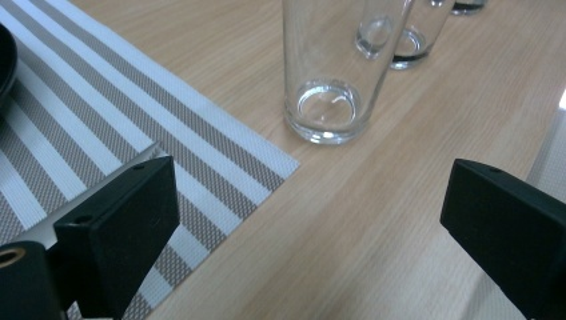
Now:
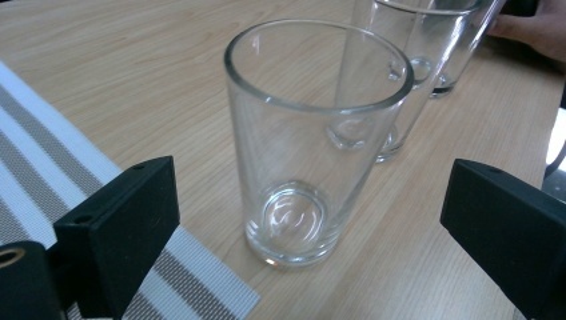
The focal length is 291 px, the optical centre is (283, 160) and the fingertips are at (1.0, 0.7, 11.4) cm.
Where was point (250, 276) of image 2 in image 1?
[290, 150]
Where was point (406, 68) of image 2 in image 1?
out of view
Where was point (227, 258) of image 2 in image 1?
[270, 137]
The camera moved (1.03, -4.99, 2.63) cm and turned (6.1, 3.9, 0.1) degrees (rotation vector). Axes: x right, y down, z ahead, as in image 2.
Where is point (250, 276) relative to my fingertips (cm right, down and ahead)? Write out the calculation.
In image 1: (290, 150)
Lens distortion: small
Without the rotation = (290, 150) rotated by (-6.1, -3.9, -0.1) degrees = (270, 181)
Shift in y = 181 - 276 = -95 px
Pixels from centre = 181 - 160 = 21 px
Depth = (focal length × move down - pixels from centre × move ahead) / shift = (291 × (-4.99) - 21 × 2.63) / (-95) = (-1452.09 - 55.23) / (-95) = -1507.32 / (-95) = 15.9 cm
Right of the camera = (x - centre x) × depth / focal length = (250 - 283) × 15.9 / 291 = -1.8 cm
Down from the camera = (y - centre y) × depth / focal length = (276 - 160) × 15.9 / 291 = 6.3 cm
Offset = (right, down, depth) - fingertips = (-1.8, 6.3, 15.9) - (1.0, 0.7, 11.4) = (-2.8, 5.6, 4.5) cm
Between the fingers? no
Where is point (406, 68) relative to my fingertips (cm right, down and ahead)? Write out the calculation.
In image 1: out of view, so can't triangulate
Estimated depth ≈ 9.7 cm
Right of the camera = (x - centre x) × depth / focal length = (406 - 283) × 9.7 / 291 = 4.1 cm
Down from the camera = (y - centre y) × depth / focal length = (68 - 160) × 9.7 / 291 = -3.1 cm
Offset = (right, down, depth) - fingertips = (4.1, -3.1, 9.7) - (1.0, 0.7, 11.4) = (3.1, -3.8, -1.7) cm
Between the fingers? no
